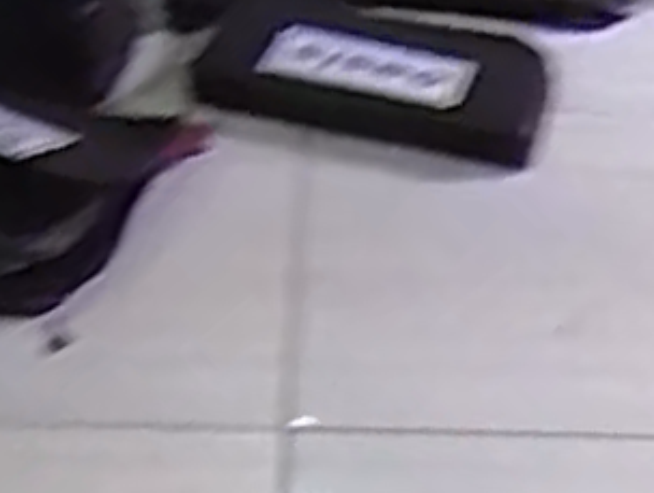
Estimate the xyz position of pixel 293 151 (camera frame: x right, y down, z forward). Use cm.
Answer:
(-2.7, -7.7, 119.9)

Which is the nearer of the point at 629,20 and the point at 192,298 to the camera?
the point at 192,298

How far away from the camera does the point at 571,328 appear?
1.047 meters

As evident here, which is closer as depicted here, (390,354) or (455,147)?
(390,354)

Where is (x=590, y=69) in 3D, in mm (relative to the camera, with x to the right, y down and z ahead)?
(239, -161, 1307)

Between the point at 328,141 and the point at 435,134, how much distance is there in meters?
0.090

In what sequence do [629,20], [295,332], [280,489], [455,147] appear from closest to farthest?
[280,489], [295,332], [455,147], [629,20]

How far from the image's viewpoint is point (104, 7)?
1304 mm

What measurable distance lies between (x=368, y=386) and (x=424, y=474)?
8.2 centimetres

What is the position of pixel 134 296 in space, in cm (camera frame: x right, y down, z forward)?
(-13.7, 3.6, 106.9)

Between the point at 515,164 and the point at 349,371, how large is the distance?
0.287m

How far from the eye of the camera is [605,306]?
1068 millimetres

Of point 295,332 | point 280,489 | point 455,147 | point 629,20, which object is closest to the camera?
point 280,489

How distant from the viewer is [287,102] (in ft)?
4.100

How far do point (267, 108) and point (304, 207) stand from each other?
0.443 ft

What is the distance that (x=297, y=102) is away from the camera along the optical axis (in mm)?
1251

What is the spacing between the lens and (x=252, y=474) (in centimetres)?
95.3

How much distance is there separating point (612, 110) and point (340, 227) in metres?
0.290

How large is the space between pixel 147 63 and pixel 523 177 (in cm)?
35.7

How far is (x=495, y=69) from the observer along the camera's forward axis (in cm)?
127.6

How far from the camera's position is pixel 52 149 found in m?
1.160

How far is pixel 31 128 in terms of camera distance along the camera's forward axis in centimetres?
117.2
